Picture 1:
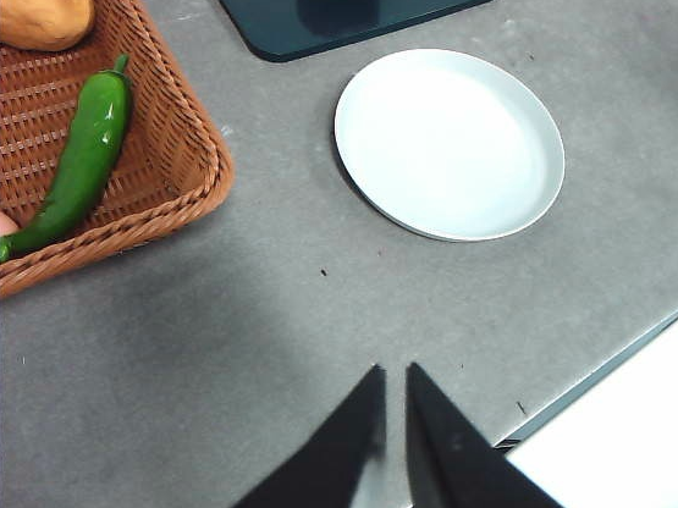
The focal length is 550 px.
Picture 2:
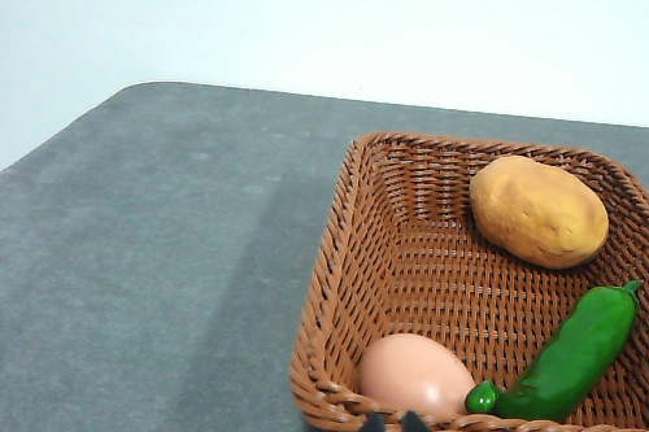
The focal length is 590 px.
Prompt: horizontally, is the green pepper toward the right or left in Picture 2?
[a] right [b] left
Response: [a]

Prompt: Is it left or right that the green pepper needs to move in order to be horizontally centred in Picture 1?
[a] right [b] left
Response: [a]

